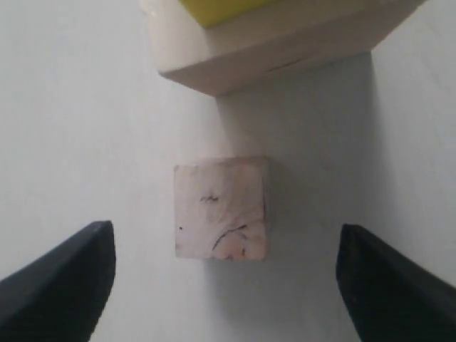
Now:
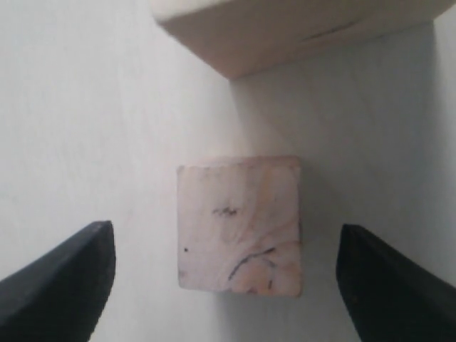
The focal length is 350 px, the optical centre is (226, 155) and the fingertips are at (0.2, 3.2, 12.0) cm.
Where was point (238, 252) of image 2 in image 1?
[219, 228]
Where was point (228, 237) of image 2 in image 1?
[212, 218]
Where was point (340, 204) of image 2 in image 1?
[302, 192]
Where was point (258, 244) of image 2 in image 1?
[234, 222]
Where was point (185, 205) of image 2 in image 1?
[180, 195]
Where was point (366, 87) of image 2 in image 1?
[320, 102]
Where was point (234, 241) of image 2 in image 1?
[216, 221]
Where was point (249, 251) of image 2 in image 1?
[227, 227]
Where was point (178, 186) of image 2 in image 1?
[174, 180]
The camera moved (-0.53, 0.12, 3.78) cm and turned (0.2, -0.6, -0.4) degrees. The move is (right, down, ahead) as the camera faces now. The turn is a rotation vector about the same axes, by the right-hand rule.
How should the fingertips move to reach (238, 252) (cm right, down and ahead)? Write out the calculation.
Same point in image 1: (219, 228)
Lens distortion: small
With the camera's turn undone = (219, 228) rotated by (-0.2, 0.6, 0.4) degrees = (222, 229)
Shift in y = 229 - 252 = -23 px
Pixels from centre = 229 - 155 = 74 px
Depth = (focal length * move down - pixels from centre * move ahead) / shift = (350 * 0.12 - 74 * 3.78) / (-23) = (42 - 279.72) / (-23) = -237.72 / (-23) = 10.3 cm
Right of the camera = (x - centre x) * depth / focal length = (238 - 226) * 10.3 / 350 = 0.4 cm
Down from the camera = (y - centre y) * depth / focal length = (252 - 155) * 10.3 / 350 = 2.9 cm
Offset = (right, down, depth) - fingertips = (0.4, 2.9, 10.3) - (0.2, 3.2, 12.0) = (0.2, -0.3, -1.7) cm
Between the fingers? yes
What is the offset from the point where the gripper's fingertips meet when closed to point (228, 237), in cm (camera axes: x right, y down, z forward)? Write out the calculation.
Same point in image 1: (212, 218)
Lens distortion: small
With the camera's turn undone = (212, 218) rotated by (-0.2, 0.6, 0.4) degrees = (215, 219)
Shift in y = 219 - 237 = -18 px
Pixels from centre = 219 - 155 = 64 px
Depth = (focal length * move down - pixels from centre * move ahead) / shift = (350 * 0.12 - 64 * 3.78) / (-18) = (42 - 241.92) / (-18) = -199.92 / (-18) = 11.1 cm
Right of the camera = (x - centre x) * depth / focal length = (228 - 226) * 11.1 / 350 = 0.1 cm
Down from the camera = (y - centre y) * depth / focal length = (237 - 155) * 11.1 / 350 = 2.6 cm
Offset = (right, down, depth) - fingertips = (0.1, 2.6, 11.1) - (0.2, 3.2, 12.0) = (-0.1, -0.6, -0.9) cm
Between the fingers? yes
